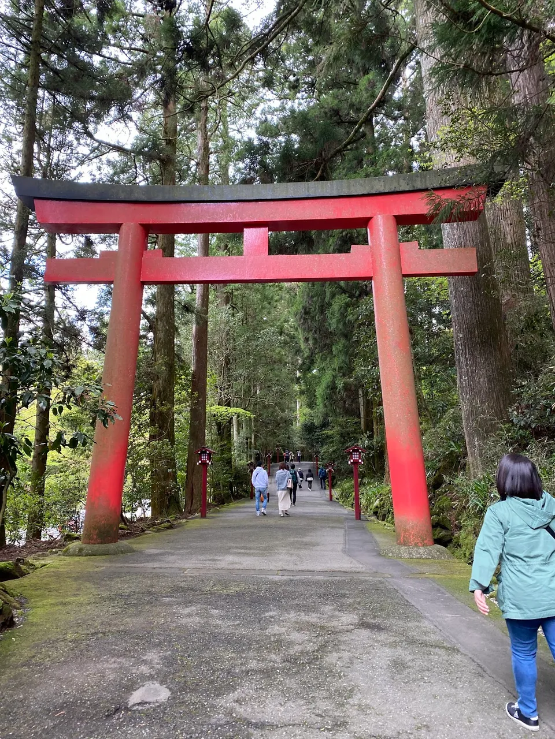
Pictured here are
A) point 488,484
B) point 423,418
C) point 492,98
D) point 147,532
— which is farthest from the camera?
point 423,418

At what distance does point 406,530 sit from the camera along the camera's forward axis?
5605 millimetres

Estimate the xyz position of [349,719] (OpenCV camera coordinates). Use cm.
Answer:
(31, 153, 198)

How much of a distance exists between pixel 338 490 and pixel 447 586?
16.5 meters

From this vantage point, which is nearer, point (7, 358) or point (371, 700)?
point (371, 700)

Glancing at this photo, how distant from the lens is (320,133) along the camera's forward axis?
11.7 meters

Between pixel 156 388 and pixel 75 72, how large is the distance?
6282 mm

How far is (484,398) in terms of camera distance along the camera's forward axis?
645 centimetres

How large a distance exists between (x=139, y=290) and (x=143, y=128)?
6573 mm

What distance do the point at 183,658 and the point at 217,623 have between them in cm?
60

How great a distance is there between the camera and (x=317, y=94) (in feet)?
44.9

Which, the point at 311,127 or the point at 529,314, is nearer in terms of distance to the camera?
the point at 529,314

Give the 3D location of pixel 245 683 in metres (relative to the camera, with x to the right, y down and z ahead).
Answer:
(-0.16, 1.60, 2.31)

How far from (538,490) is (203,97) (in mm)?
9215

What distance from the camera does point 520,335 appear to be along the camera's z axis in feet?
23.9

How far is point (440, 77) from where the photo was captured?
16.1ft

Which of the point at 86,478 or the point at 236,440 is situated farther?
the point at 236,440

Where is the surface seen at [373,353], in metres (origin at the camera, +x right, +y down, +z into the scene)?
(2.51, -0.43, 11.89)

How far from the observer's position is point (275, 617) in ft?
10.8

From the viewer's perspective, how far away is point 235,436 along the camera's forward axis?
21.8 metres

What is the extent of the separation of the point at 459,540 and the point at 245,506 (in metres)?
10.9

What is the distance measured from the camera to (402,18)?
1040 centimetres

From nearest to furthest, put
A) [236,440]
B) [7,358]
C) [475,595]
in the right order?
1. [475,595]
2. [7,358]
3. [236,440]
